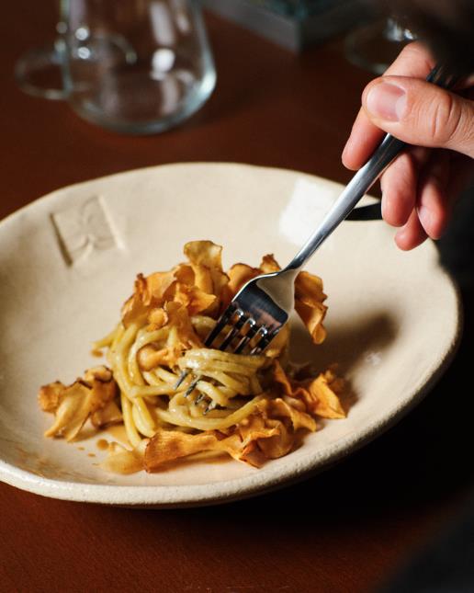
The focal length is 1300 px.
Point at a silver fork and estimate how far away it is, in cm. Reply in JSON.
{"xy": [277, 287], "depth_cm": 60.7}
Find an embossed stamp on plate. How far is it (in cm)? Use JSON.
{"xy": [84, 230], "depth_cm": 70.4}
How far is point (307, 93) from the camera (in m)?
0.926
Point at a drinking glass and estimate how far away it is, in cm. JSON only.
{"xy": [377, 44], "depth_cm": 98.4}
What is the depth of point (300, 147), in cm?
85.4
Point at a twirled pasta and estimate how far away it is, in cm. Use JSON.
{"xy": [219, 379], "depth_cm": 59.3}
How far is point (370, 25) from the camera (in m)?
1.011
